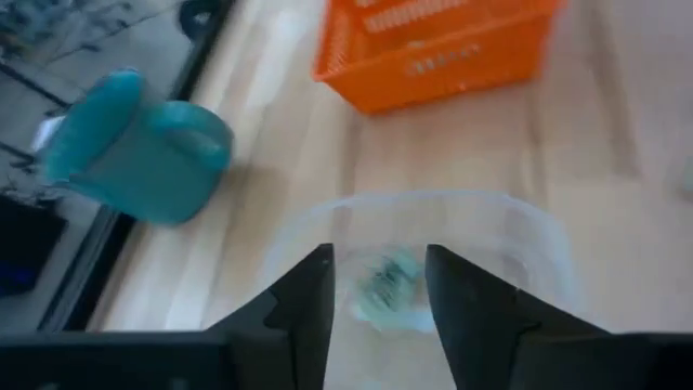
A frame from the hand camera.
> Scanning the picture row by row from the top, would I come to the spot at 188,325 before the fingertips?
no
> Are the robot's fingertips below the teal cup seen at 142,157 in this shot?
yes
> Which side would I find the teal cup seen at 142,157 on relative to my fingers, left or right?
left
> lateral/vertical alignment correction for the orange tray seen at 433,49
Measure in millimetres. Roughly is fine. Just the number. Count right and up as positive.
39, 68
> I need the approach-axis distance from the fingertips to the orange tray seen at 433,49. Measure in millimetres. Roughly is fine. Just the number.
126
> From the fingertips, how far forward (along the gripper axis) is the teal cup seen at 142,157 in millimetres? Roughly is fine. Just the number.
155
